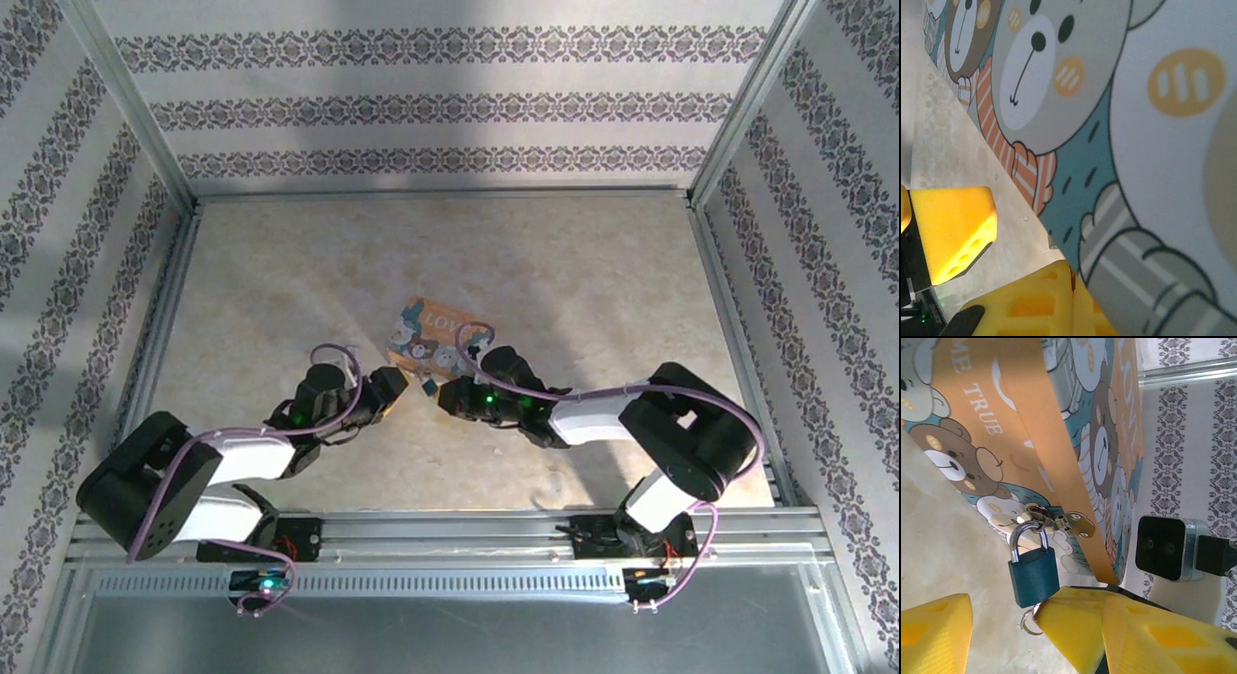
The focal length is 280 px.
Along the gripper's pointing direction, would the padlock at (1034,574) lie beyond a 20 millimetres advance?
yes
